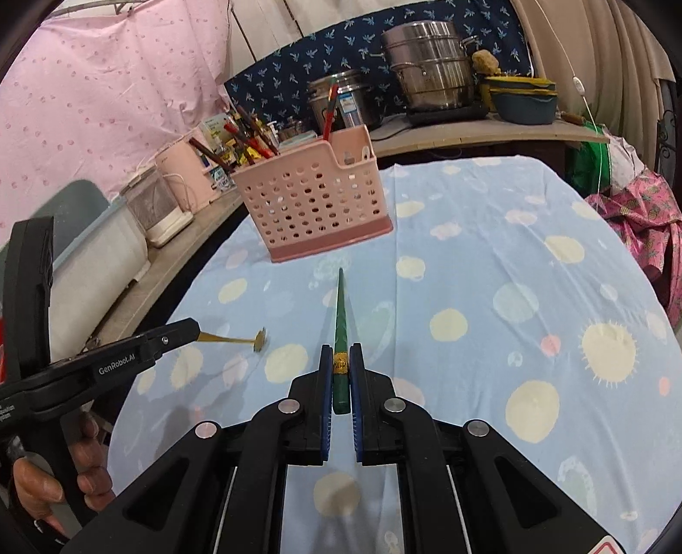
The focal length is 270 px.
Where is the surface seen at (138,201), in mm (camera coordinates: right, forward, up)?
(-633, 639, 244)

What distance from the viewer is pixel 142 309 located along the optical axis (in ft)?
1.22

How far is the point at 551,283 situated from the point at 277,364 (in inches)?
11.20

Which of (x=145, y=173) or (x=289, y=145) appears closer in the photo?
(x=145, y=173)

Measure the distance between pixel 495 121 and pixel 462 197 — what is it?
523 millimetres

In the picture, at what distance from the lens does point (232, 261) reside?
442 millimetres

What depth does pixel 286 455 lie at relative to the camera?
60 mm

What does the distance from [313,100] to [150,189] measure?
649mm

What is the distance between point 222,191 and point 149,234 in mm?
313

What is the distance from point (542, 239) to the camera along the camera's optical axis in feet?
0.82

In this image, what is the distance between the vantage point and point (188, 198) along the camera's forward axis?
2.313ft

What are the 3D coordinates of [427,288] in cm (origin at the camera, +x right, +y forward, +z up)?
(8.6, 25.8, -1.1)

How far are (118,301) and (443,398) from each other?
63.4 cm

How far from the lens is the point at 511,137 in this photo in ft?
1.68

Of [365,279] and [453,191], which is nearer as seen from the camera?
[365,279]

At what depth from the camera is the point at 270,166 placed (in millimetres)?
301

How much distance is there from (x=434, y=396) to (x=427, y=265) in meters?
0.15

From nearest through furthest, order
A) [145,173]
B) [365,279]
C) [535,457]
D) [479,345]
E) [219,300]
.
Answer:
[535,457] < [479,345] < [365,279] < [219,300] < [145,173]

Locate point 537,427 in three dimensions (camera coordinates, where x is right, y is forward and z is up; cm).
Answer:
(13.5, 12.5, -10.1)

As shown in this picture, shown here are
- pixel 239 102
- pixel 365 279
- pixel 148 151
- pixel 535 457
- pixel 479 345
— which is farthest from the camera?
pixel 239 102

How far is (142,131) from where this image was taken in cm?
66.2

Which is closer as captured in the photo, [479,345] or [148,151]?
[479,345]

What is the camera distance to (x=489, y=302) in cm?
21.9
